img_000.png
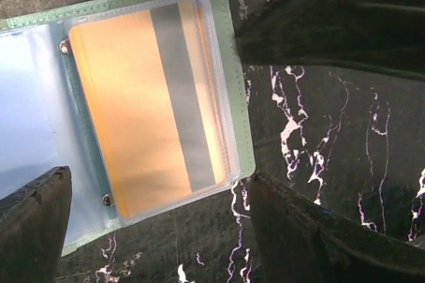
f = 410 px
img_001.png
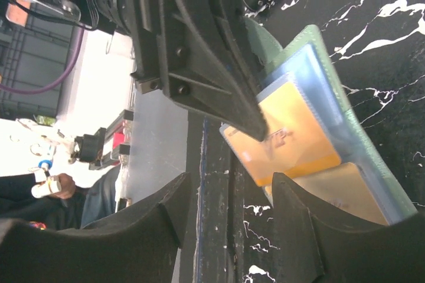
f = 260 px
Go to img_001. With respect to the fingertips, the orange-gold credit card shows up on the right side of the frame.
